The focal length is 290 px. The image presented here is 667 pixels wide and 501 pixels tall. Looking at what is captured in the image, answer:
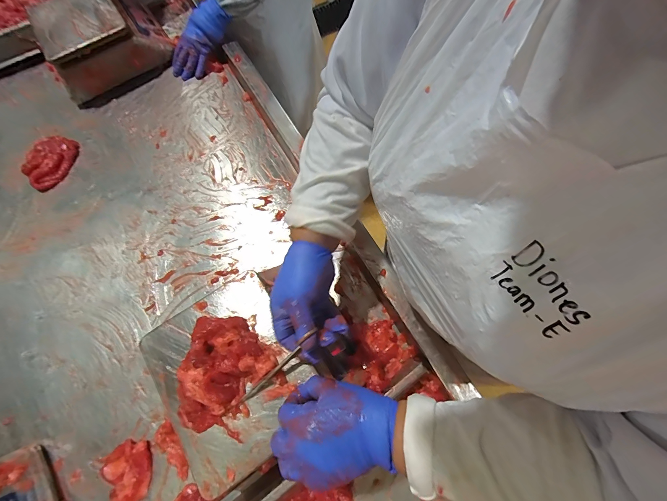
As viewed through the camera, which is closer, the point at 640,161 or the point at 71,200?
the point at 640,161

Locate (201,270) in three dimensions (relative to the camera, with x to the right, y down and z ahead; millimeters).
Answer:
(-262, 40, 583)

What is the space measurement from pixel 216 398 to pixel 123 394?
28.0 cm

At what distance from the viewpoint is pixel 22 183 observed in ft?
2.148

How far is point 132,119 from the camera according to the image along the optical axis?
71.4 centimetres

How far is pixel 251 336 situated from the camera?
399 millimetres

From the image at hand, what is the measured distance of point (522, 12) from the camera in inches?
5.92

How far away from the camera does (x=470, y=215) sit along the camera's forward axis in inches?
8.18

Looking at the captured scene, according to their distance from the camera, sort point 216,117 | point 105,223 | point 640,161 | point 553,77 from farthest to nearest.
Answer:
1. point 216,117
2. point 105,223
3. point 553,77
4. point 640,161

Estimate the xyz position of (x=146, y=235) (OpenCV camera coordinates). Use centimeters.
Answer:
(-39.2, -3.1, 61.6)

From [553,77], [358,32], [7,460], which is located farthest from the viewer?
[7,460]

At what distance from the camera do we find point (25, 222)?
0.630 metres

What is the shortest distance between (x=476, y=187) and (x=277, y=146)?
570 millimetres

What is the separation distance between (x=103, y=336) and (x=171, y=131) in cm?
47.0

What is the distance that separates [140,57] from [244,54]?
252mm

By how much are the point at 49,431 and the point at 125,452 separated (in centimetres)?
15.0

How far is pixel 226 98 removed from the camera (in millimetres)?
723

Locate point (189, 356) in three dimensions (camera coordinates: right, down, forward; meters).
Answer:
(-0.189, 0.139, 0.385)

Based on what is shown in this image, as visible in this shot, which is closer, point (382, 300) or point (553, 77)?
point (553, 77)

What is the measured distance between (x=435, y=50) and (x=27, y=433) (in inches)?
31.04

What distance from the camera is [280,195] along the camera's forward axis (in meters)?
0.627

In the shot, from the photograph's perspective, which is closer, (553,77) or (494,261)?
(553,77)

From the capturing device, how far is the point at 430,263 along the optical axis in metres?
0.264
